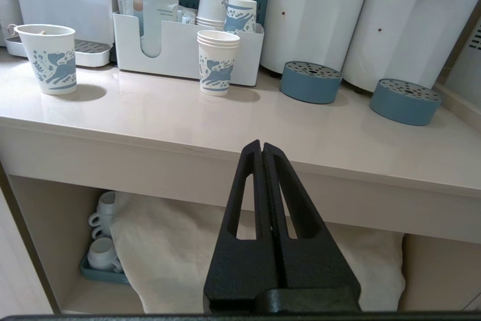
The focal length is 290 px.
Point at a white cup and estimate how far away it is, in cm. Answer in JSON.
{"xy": [239, 22], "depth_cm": 53.6}
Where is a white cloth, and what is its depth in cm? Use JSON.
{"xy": [164, 228], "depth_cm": 67.1}
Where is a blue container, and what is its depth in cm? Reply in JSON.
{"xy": [405, 101], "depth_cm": 52.6}
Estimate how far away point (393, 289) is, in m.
0.672
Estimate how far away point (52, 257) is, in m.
0.590
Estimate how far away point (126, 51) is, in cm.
55.3
